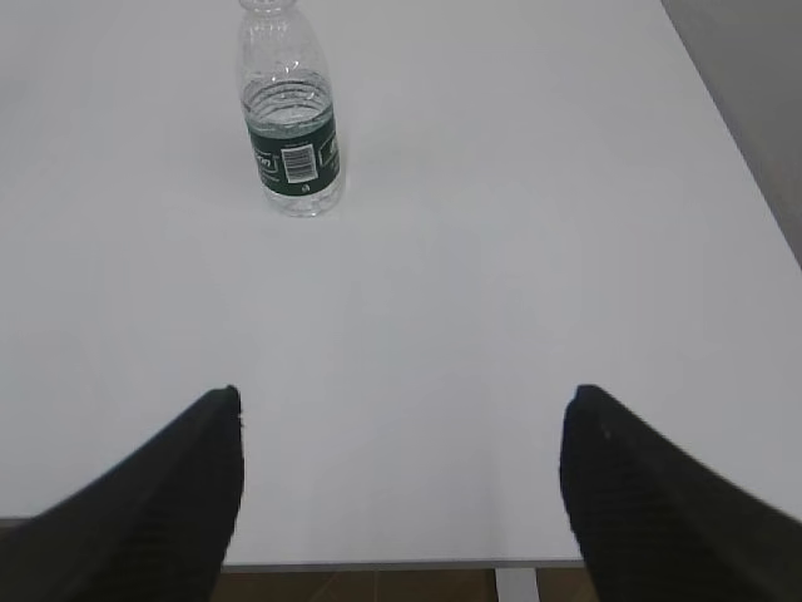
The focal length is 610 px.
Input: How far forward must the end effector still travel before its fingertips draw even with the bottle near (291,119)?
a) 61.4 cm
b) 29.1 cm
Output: b
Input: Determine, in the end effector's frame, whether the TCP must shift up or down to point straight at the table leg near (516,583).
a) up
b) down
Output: b
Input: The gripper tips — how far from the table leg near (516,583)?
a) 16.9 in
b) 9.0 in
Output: b
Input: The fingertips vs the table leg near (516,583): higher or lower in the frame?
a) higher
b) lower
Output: a
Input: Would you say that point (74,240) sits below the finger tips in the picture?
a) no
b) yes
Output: a
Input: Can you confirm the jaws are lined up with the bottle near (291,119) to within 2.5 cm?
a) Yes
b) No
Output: b
